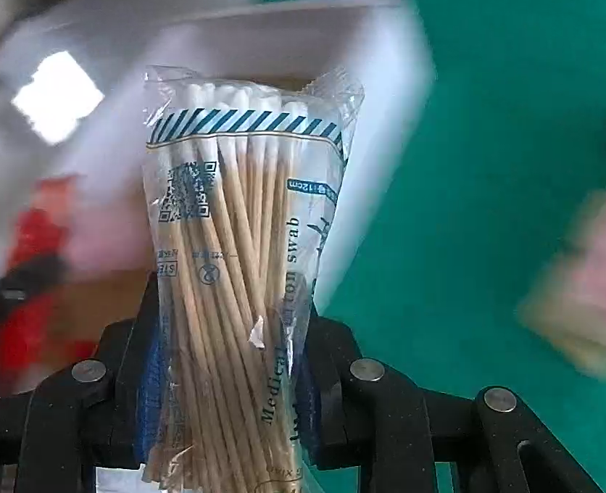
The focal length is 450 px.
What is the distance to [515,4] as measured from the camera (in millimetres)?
439

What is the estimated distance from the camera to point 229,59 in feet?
1.71

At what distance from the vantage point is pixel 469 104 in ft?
1.32

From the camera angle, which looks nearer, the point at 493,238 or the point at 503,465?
the point at 503,465

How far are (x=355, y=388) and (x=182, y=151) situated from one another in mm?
71

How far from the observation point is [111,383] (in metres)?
0.08

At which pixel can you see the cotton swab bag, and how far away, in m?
[242, 270], 0.106 m

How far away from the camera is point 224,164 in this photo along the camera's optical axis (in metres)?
0.11

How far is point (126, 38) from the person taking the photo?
7.372 feet

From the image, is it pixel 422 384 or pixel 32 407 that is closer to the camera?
pixel 32 407

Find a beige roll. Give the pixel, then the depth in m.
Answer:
(575, 316), 0.238 m

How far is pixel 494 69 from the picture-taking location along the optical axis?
410mm

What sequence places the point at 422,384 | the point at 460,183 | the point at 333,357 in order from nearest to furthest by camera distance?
1. the point at 333,357
2. the point at 422,384
3. the point at 460,183

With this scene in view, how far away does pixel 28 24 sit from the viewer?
3647 millimetres

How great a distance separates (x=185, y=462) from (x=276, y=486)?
0.02 m

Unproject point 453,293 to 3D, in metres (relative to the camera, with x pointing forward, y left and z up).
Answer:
(0.323, -0.113, -0.037)

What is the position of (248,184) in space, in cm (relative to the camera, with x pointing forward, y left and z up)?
(10.9, 1.3, 1.5)

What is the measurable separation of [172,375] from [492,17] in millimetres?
519

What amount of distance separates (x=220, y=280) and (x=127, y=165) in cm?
47.6
